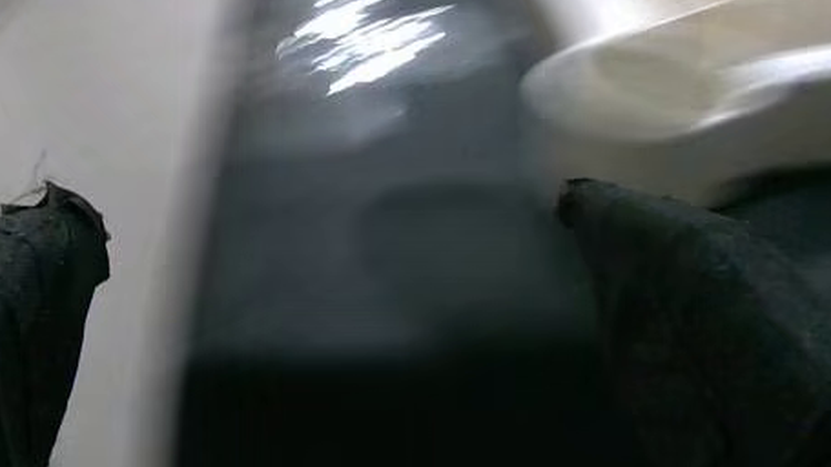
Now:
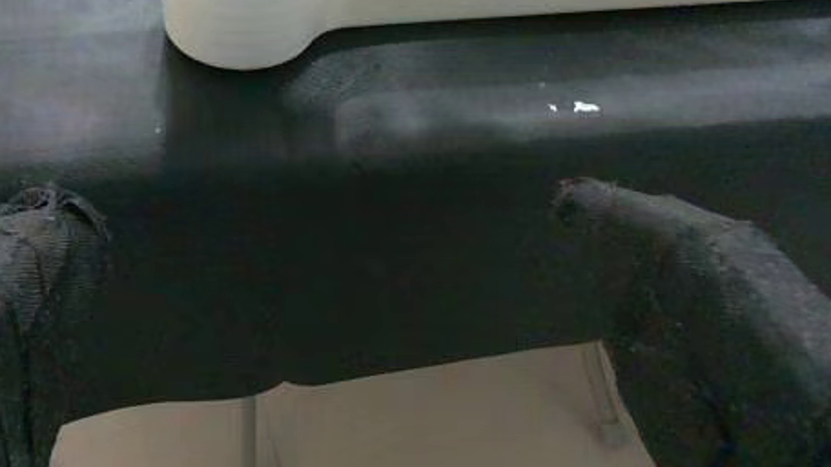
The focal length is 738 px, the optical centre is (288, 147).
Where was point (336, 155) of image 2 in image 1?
hidden
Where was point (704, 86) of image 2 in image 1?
out of view
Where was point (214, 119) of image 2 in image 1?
hidden
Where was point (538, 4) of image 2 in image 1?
out of view
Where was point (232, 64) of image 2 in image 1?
hidden
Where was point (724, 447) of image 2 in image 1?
on the gripper
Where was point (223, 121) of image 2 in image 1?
hidden
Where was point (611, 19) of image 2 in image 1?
out of view
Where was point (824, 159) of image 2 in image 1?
out of view
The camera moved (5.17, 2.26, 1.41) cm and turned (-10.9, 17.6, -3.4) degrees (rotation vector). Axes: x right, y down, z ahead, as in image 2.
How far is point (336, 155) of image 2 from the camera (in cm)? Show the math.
Match in image 1: hidden, so can't triangulate
Depth by eye ≈ 23.9 cm
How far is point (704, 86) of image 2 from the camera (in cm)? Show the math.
Match in image 1: out of view, so can't triangulate
Depth by eye ≈ 26.7 cm
